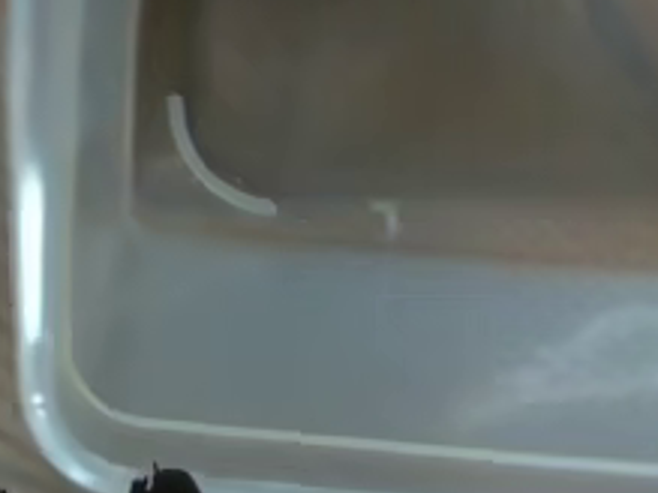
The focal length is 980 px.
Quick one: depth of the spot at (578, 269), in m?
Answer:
0.287 m.
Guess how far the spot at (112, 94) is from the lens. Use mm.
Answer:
About 232 mm.
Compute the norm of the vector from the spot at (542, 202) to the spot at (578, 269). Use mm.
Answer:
I'd say 23 mm.
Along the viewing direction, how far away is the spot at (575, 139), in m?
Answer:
The depth is 0.272 m.
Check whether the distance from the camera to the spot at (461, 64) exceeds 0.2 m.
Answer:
Yes.
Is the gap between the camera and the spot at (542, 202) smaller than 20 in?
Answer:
Yes.
